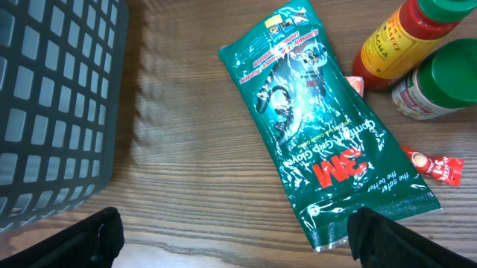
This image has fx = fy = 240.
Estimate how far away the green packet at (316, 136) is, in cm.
27.7
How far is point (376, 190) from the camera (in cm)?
25.9
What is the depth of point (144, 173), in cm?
34.9
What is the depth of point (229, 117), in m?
0.344
